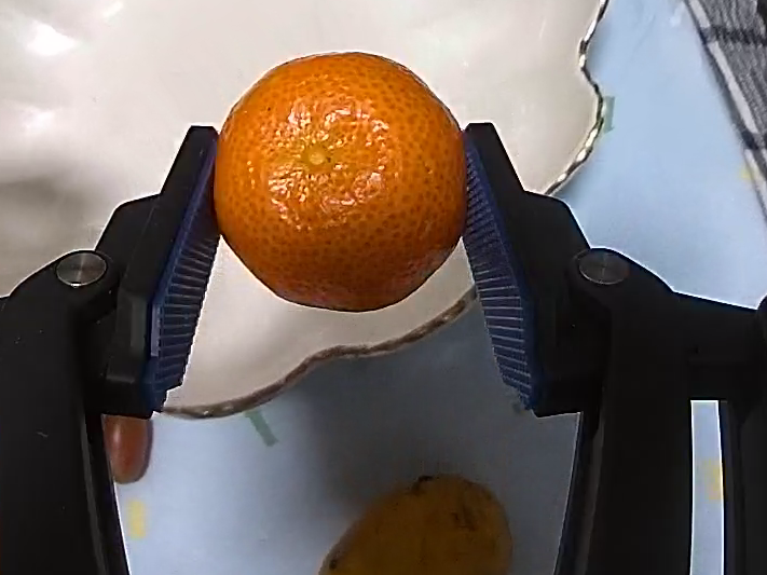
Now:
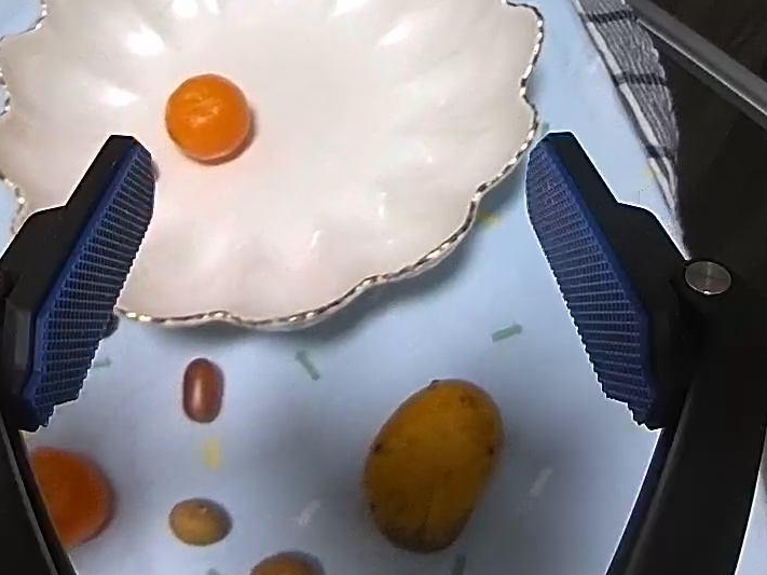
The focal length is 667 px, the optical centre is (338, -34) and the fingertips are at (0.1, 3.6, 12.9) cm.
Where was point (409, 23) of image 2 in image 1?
out of view
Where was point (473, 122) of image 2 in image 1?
[512, 93]
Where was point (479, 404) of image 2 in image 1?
[479, 521]
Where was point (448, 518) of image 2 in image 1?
out of view
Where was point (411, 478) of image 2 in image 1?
out of view
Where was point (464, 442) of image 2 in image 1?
[452, 573]
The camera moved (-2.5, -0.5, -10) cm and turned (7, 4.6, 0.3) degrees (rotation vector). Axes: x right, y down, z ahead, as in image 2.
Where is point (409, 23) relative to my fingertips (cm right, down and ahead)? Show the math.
In image 1: out of view, so can't triangulate
Estimated depth ~ 38.6 cm
Right of the camera = (x - centre x) * depth / focal length = (409 - 338) * 38.6 / 667 = 4.1 cm
Down from the camera = (y - centre y) * depth / focal length = (23 - (-34)) * 38.6 / 667 = 3.3 cm
From the fingertips = (right, down, depth) - fingertips = (4.1, 3.3, 38.6) - (0.1, 3.6, 12.9) = (4.0, -0.3, 25.7) cm
Would the fingertips close on that exact spot? no
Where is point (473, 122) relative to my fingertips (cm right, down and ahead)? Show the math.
In image 1: (512, 93)
Lens distortion: small
Without the rotation = (512, 93) rotated by (-7, -4.6, -0.3) degrees = (461, 176)
Shift in y = 176 - 122 = 54 px
Pixels from centre = 176 - (-34) = 210 px
Depth = (focal length * move down - pixels from centre * move ahead) / shift = (667 * (-0.5) - 210 * (-10)) / 54 = (-333.5 - (-2100)) / 54 = 1766.5 / 54 = 32.7 cm
Right of the camera ~ 6.8 cm
Down from the camera ~ 7.9 cm
From the fingertips = (right, down, depth) - fingertips = (6.8, 7.9, 32.7) - (0.1, 3.6, 12.9) = (6.7, 4.3, 19.8) cm
Would the fingertips close on that exact spot? no
